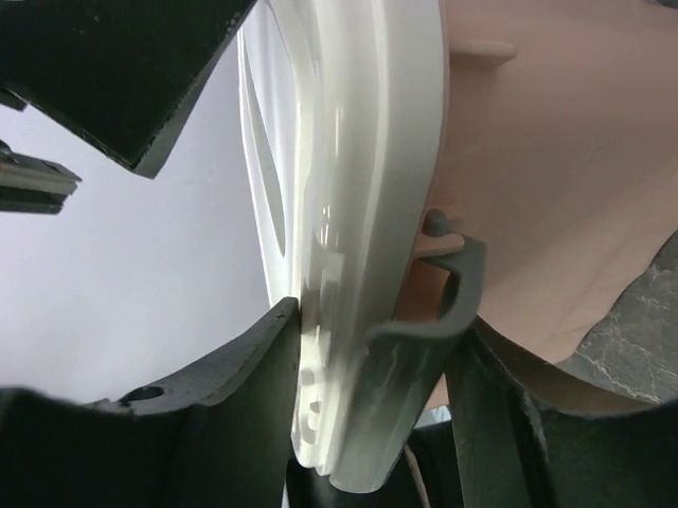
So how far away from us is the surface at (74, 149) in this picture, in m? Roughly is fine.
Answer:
About 0.43 m.
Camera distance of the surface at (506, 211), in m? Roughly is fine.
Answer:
About 0.14 m.
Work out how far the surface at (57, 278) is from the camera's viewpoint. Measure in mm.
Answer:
About 502 mm.
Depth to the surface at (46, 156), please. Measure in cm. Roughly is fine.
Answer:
About 43 cm.
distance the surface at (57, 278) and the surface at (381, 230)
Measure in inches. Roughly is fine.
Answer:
About 20 in.
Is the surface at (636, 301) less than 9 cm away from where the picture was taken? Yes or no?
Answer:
No.
